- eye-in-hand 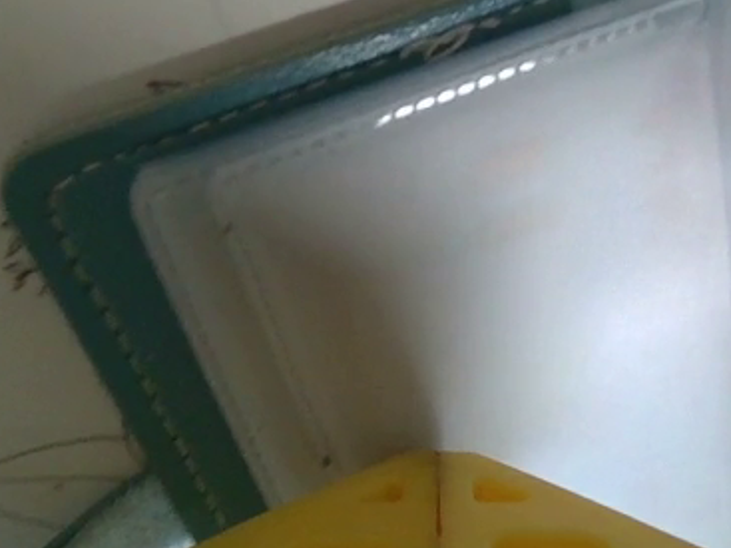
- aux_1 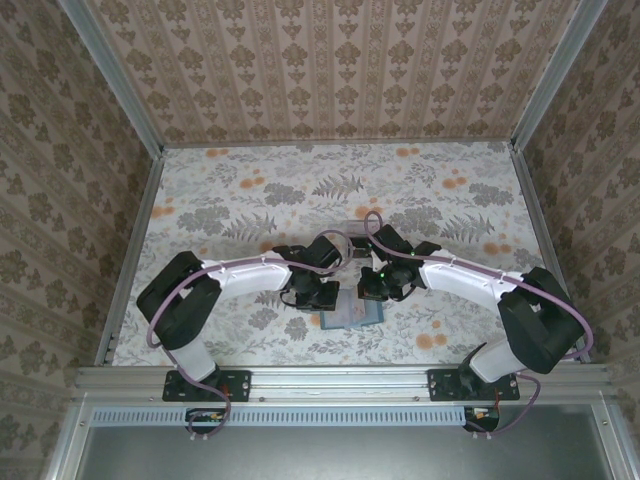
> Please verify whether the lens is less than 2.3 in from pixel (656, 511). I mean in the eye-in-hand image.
No.
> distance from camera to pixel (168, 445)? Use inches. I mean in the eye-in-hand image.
Approximately 3 in.
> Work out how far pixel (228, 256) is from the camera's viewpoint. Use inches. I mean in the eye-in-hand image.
Approximately 3 in.
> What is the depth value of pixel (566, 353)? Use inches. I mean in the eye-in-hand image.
Approximately 4 in.
